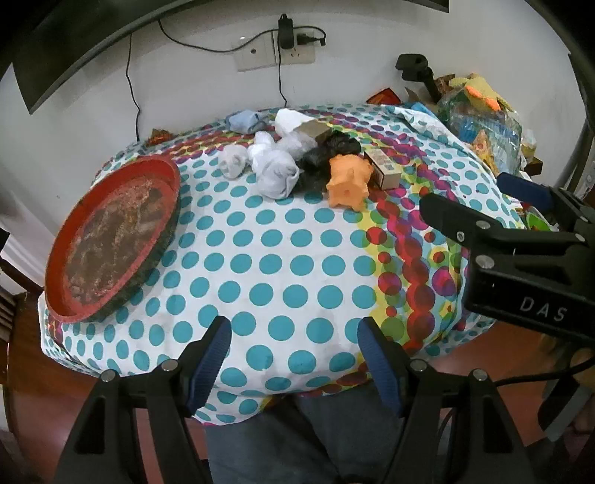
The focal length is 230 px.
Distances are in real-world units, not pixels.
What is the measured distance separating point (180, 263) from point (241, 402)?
17.3 cm

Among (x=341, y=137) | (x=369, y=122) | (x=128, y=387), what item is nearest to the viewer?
(x=128, y=387)

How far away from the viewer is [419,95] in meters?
0.43

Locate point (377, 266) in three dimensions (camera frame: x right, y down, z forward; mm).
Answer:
(88, 9, 229)

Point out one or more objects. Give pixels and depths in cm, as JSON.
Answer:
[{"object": "dotted tablecloth", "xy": [260, 261], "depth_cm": 24.5}]

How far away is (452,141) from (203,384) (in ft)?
1.65

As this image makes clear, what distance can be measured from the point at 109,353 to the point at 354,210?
0.35 metres

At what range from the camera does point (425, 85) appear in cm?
37.1

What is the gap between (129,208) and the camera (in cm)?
32.0

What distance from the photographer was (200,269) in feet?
0.80

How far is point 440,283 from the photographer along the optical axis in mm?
207

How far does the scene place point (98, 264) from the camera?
0.26 meters

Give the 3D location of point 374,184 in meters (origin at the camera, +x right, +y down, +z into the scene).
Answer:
(0.113, -0.102, 0.295)

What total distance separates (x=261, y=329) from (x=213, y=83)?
1.658 ft

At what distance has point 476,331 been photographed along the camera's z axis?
21.1 cm

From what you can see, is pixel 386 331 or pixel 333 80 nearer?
pixel 386 331

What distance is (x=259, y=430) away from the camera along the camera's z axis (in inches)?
8.88
